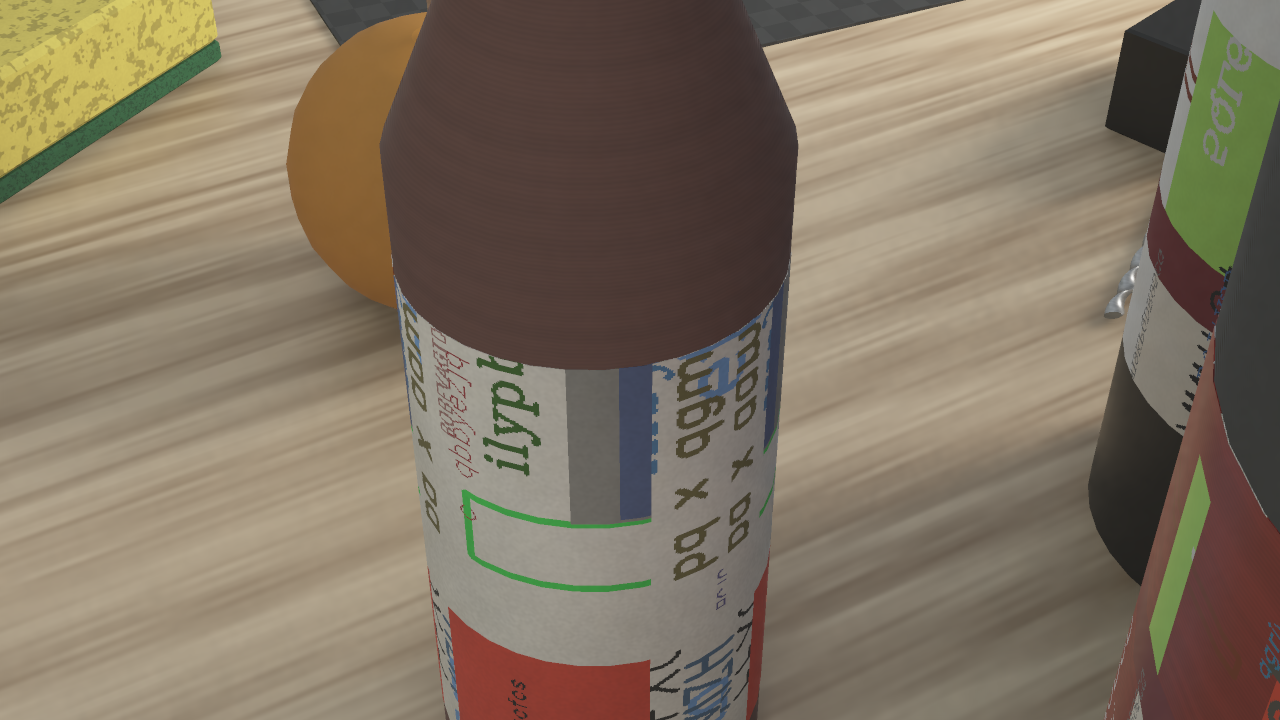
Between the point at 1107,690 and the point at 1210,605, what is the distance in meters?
0.18

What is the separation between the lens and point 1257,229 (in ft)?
0.41

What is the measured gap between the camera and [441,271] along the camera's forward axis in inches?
8.31

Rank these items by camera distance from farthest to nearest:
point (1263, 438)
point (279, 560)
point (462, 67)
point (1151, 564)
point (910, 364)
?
point (910, 364), point (279, 560), point (462, 67), point (1151, 564), point (1263, 438)

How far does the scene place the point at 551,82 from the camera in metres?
0.20

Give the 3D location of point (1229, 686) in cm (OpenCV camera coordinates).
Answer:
(4.7, 2.6, 13.2)

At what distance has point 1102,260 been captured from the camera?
0.41 meters

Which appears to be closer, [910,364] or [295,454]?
[295,454]

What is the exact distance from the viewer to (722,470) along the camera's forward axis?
9.17 inches

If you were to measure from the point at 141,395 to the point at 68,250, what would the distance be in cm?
6.4

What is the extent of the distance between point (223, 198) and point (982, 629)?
22.9 centimetres

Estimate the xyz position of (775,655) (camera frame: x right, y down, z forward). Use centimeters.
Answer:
(2.6, 5.6, 31.3)

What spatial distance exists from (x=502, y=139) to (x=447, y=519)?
68 mm

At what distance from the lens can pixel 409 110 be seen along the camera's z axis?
0.21 meters

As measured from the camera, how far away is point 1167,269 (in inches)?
11.60

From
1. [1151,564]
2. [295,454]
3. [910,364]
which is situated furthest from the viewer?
[910,364]

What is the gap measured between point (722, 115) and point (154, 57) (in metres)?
0.30

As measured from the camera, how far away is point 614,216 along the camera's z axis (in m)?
0.20

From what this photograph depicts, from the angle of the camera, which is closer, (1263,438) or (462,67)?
(1263,438)

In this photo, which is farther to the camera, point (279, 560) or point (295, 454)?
point (295, 454)

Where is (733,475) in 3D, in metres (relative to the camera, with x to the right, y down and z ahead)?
(0.013, 0.016, 0.236)

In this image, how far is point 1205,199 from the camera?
10.96 inches

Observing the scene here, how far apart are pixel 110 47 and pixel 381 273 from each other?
137 mm
